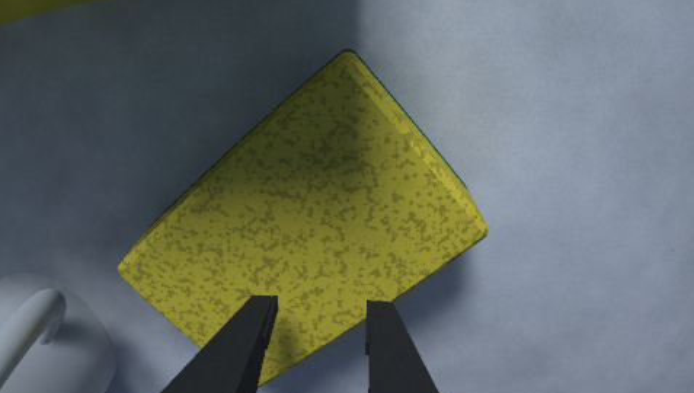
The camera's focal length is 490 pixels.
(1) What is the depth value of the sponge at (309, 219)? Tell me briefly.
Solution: Estimated at 12.1 centimetres.
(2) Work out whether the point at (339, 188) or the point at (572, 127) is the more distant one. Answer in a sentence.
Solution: The point at (572, 127) is more distant.
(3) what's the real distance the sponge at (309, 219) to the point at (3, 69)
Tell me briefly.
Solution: Looks like 12.1 centimetres.
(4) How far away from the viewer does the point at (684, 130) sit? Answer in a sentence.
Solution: I'd say 14.0 centimetres.
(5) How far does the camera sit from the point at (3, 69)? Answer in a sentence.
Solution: It's roughly 13.7 centimetres from the lens.
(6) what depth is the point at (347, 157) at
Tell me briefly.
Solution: Roughly 11.5 centimetres.
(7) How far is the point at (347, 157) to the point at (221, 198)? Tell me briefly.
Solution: Estimated: 3.3 centimetres.
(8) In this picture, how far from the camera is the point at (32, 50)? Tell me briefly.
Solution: 13.4 centimetres from the camera.
